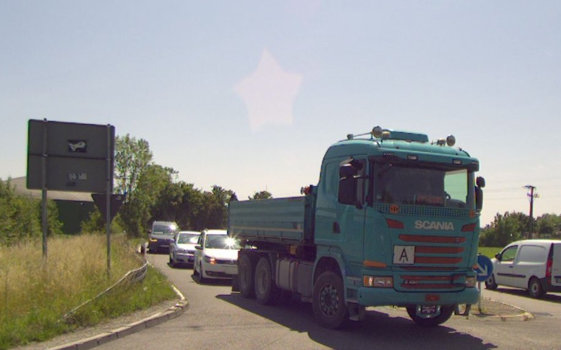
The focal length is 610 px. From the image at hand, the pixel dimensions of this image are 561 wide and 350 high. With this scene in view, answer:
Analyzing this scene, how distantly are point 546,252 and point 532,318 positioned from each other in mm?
6366

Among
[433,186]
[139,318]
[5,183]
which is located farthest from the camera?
[5,183]

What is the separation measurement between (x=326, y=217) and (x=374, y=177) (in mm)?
1236

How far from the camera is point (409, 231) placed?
10.0m

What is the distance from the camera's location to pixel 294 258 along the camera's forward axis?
12.3 metres

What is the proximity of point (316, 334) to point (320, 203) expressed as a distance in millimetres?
2520

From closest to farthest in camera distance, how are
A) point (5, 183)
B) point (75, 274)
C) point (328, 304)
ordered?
1. point (328, 304)
2. point (75, 274)
3. point (5, 183)

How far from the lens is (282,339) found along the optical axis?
924 cm

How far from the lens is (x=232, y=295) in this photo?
14.6 metres

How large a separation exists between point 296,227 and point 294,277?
3.21 ft

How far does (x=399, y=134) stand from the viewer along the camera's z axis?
10990mm

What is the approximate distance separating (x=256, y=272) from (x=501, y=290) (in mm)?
9084

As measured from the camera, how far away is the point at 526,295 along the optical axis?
17725 millimetres

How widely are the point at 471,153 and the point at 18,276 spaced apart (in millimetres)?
8941

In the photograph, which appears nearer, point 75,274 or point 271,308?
point 271,308

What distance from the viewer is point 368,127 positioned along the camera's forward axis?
34.7ft

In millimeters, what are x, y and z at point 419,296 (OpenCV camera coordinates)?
(2346, 1971, 10085)

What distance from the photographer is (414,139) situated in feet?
34.6

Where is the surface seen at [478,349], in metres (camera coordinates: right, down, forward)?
(3.02, 2.55, 9.01)

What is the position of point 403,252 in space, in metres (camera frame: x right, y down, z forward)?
(2.07, 1.24, 10.08)

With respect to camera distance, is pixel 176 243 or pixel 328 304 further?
pixel 176 243

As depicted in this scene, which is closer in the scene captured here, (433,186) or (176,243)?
(433,186)

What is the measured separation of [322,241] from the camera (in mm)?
11279
